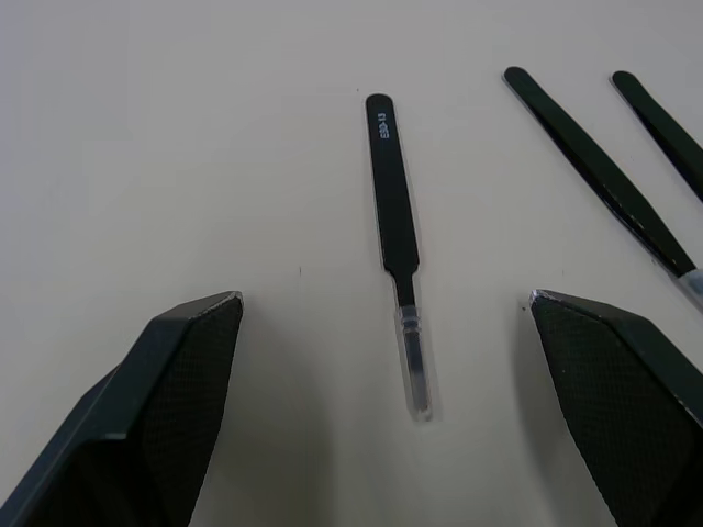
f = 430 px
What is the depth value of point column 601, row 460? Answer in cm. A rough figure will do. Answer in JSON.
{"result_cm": 7}

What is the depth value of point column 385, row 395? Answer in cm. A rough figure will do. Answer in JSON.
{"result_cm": 9}

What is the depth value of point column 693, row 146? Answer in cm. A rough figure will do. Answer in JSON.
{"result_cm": 13}

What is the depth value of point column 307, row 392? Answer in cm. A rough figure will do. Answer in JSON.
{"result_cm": 9}

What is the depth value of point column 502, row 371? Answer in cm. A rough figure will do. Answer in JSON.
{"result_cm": 10}

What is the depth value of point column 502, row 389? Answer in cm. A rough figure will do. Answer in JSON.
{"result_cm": 10}

